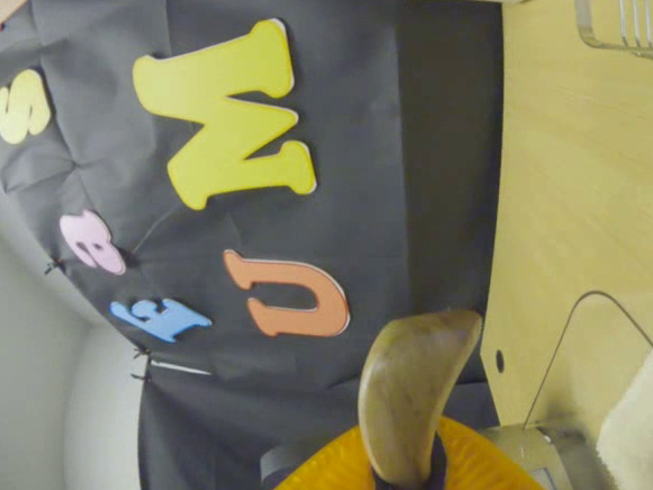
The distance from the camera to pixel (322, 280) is 85.8 cm.
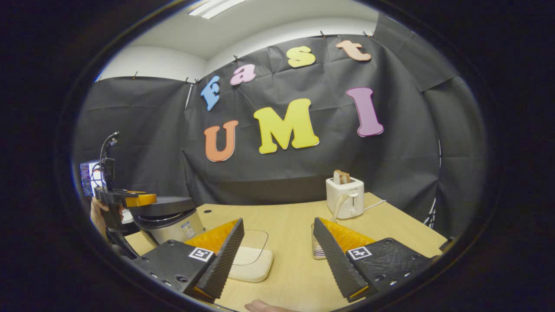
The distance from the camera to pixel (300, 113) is 73.9 cm.
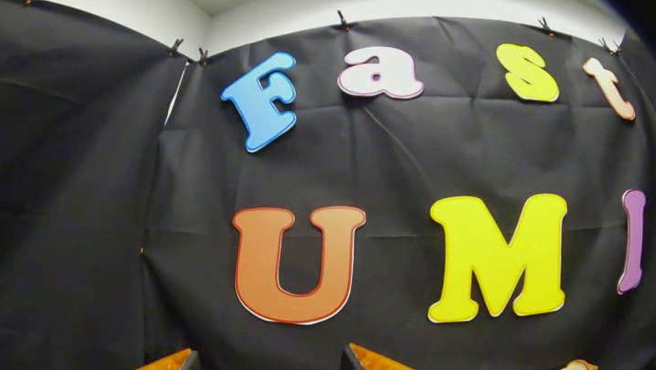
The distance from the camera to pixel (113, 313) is 51.0 cm.
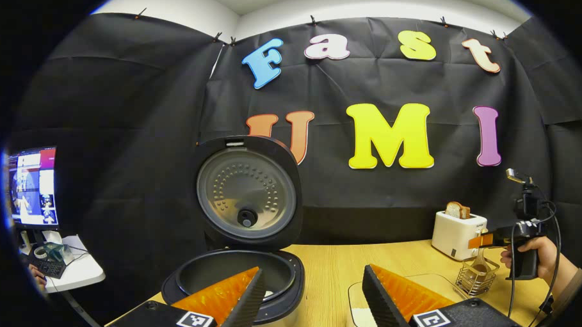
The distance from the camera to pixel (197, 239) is 87.7 cm.
